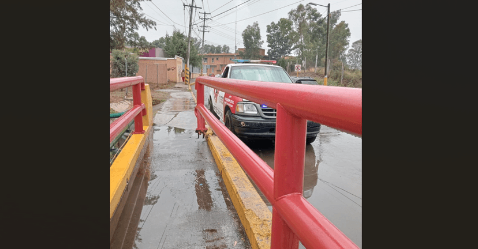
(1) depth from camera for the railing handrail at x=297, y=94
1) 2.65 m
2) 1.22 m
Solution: 1
